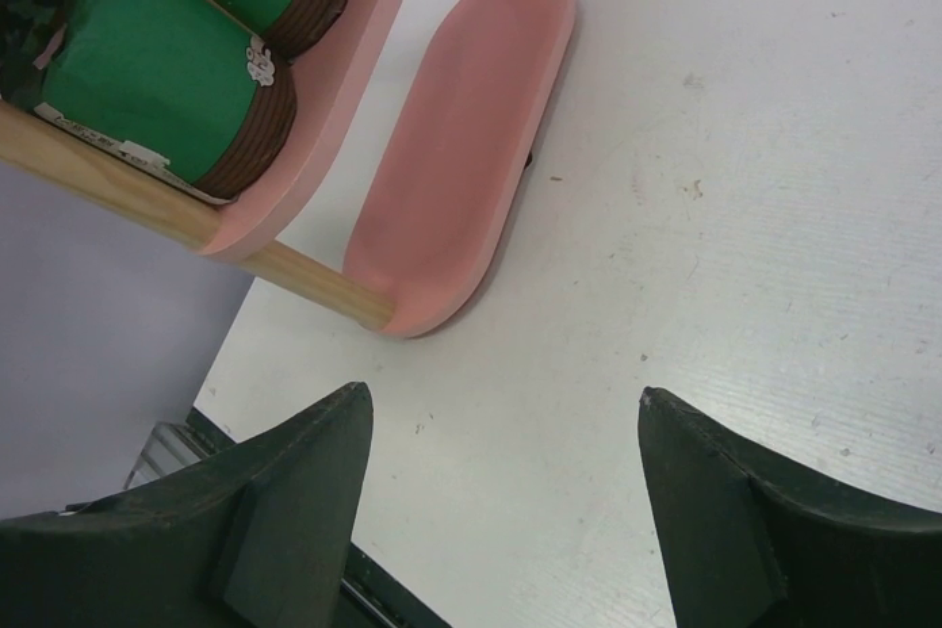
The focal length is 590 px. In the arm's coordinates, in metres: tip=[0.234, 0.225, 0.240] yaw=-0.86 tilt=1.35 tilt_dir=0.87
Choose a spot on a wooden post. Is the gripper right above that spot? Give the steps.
Wooden post: pixel (3, 131)
Where the gripper would land: (747, 502)
Error right in the picture ≈ -0.261 m
Error up in the picture ≈ 0.166 m
Picture right, in the arm's axes = (cos(yaw), sin(yaw)) = (cos(-0.86), sin(-0.86)) = (0.652, -0.758)
Picture up, in the arm's axes = (-sin(yaw), cos(yaw)) = (0.758, 0.652)
Move = error right × picture right + error up × picture up = -0.261 × (0.652, -0.758) + 0.166 × (0.758, 0.652) = (-0.044, 0.306) m
Goal = tip + move = (0.234, 0.225) + (-0.044, 0.306) = (0.190, 0.531) m
Distance to move = √((-0.044)² + 0.306²) = 0.309 m
Lined up (within 0.02 m)? 0.309 ≥ 0.02, so no
